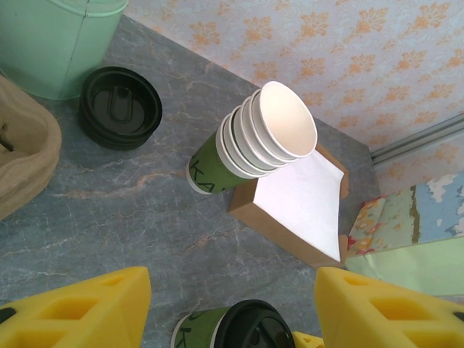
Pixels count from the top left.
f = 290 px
Would the gripper be moving toward the mint-green tumbler @ (54, 40) if it traveled left? Answer: yes
Based on the image, should the gripper go left or right to approach the black lid @ (119, 104)? Answer: left
Answer up or down. In the frame, which way is the mint-green tumbler @ (54, 40) from the black lid @ (119, 104)? Answer: up
